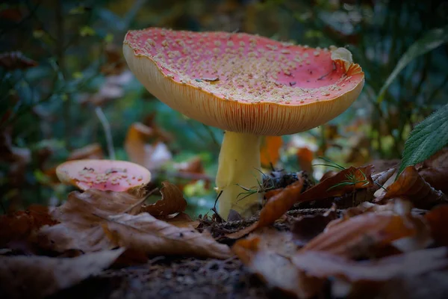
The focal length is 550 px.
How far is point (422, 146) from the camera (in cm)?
26.5
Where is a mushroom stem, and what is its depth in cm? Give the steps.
Location: (238, 172)
Edge pixels: (226, 218), (242, 133)
Size in the image = sqrt((242 - 226)^2 + (218 - 133)^2) = 86 px
Real size ≈ 5.6 cm
Depth = focal length * real size / size in the image = 550 * 5.6 / 86 = 35.8 cm
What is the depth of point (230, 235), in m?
0.266
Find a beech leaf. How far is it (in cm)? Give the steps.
Location: (85, 220)
Edge pixels: (40, 245), (131, 195)
Size in the image = sqrt((131 - 40)^2 + (245 - 195)^2) = 104 px
Real size ≈ 5.2 cm
Depth = focal length * real size / size in the image = 550 * 5.2 / 104 = 27.5 cm
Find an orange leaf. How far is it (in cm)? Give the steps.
Location: (363, 235)
Edge pixels: (302, 248), (421, 221)
Size in the image = sqrt((421 - 302)^2 + (248 - 221)^2) = 122 px
Real size ≈ 5.1 cm
Depth = focal length * real size / size in the image = 550 * 5.1 / 122 = 23.0 cm
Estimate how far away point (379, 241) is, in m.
0.227
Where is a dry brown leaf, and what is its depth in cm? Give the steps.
Location: (161, 237)
Edge pixels: (103, 225), (230, 252)
Size in the image = sqrt((230 - 103)^2 + (252 - 225)^2) = 130 px
Real size ≈ 6.1 cm
Depth = focal length * real size / size in the image = 550 * 6.1 / 130 = 25.8 cm
